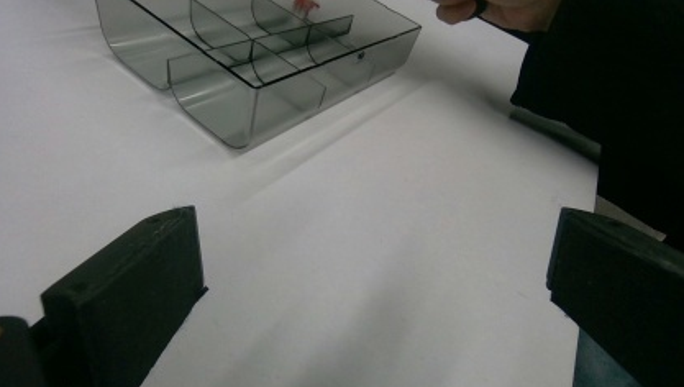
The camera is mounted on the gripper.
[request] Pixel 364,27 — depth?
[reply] approximately 30.6 cm
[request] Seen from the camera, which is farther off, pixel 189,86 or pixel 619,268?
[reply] pixel 189,86
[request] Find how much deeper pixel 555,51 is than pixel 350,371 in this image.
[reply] approximately 14.7 cm
